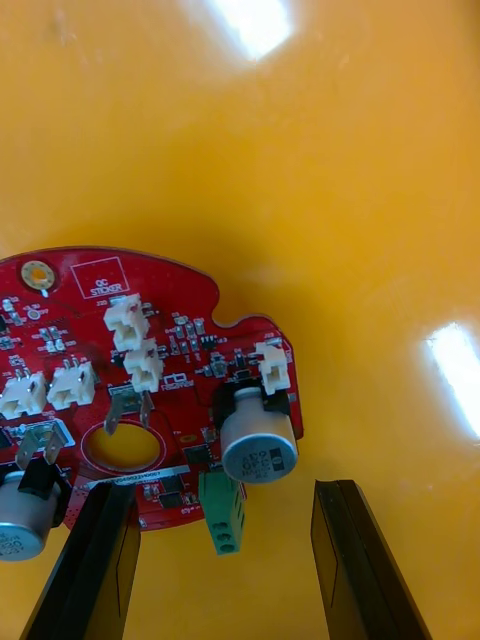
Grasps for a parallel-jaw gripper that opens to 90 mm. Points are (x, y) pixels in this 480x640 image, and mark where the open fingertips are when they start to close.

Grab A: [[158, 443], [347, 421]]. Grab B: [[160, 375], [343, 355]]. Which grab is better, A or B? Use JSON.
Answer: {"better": "A", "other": "slips"}

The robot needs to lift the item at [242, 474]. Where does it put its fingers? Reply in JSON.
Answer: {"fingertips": [[165, 412], [335, 402]]}

